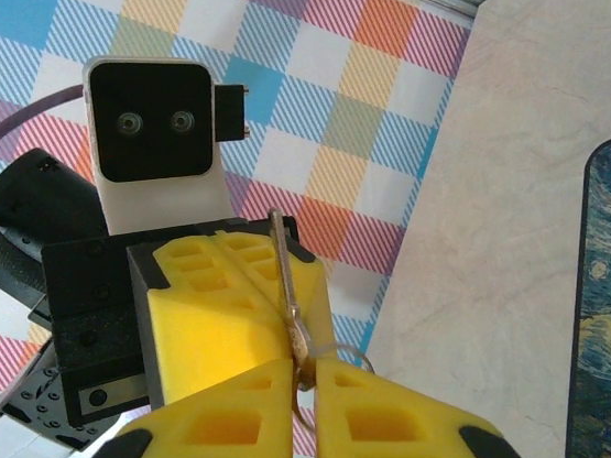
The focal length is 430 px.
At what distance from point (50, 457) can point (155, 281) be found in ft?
0.771

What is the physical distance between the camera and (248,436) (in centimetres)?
7.4

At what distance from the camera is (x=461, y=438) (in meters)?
0.062

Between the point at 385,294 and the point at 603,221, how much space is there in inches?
18.32

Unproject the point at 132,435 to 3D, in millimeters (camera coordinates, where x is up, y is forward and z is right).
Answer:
(-30, 63, -25)

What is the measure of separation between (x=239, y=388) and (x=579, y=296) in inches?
8.49

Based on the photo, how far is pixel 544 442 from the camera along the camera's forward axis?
326mm

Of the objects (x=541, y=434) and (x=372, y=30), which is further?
(x=372, y=30)

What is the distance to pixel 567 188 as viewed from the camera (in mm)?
374

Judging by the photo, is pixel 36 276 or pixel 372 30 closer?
pixel 36 276

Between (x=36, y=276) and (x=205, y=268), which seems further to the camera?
(x=36, y=276)

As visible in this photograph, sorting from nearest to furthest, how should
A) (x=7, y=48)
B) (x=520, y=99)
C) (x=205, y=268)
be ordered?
(x=205, y=268) < (x=520, y=99) < (x=7, y=48)

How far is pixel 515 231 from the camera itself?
16.68 inches

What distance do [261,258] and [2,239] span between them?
0.467 feet

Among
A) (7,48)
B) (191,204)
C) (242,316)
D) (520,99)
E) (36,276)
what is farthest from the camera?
(7,48)

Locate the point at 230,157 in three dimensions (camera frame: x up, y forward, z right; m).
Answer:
(0.113, 0.685, -0.119)

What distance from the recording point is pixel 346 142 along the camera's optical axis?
0.710 m

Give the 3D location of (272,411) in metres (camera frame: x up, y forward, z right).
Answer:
(-0.029, 0.070, -0.005)

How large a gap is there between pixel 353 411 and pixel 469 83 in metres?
0.628

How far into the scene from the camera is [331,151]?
0.708 m

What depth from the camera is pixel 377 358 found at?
64.4 cm

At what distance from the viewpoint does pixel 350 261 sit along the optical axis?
0.734 m

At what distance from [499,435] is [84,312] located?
5.20 inches
